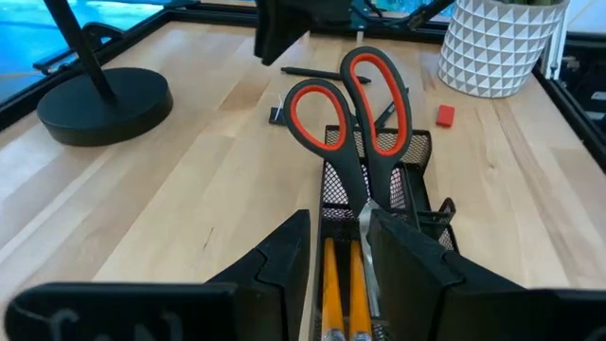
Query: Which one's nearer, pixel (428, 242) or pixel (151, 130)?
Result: Pixel (428, 242)
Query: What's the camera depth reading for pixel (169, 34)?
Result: 612 millimeters
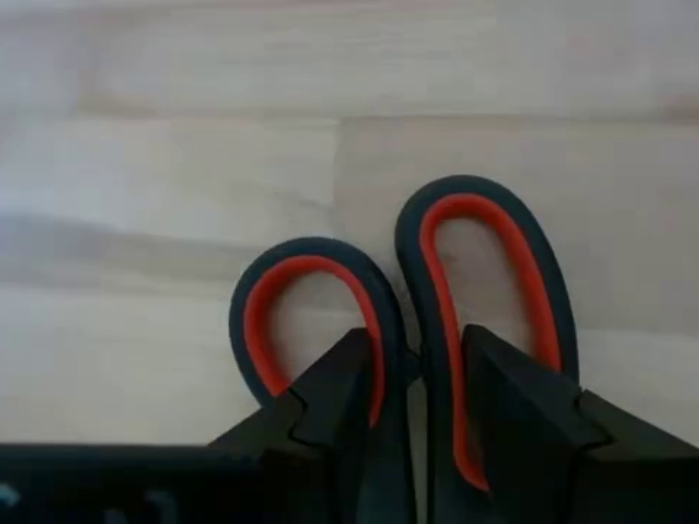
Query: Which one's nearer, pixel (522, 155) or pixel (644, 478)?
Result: Pixel (644, 478)
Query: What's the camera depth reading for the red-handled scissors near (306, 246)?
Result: 98 millimeters
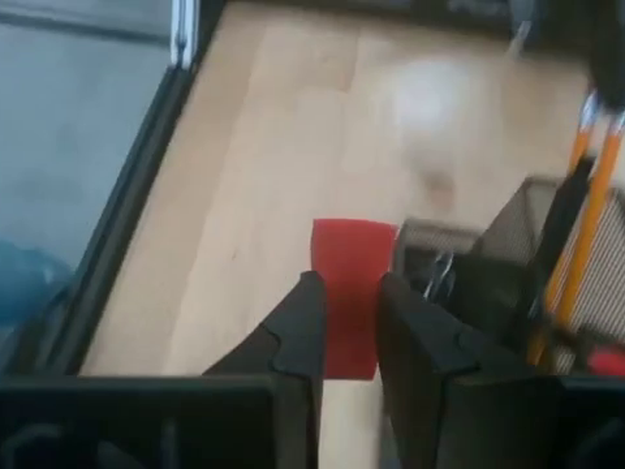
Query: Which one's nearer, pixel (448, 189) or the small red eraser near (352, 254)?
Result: The small red eraser near (352, 254)
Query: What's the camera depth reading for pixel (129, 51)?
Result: 1476 millimeters
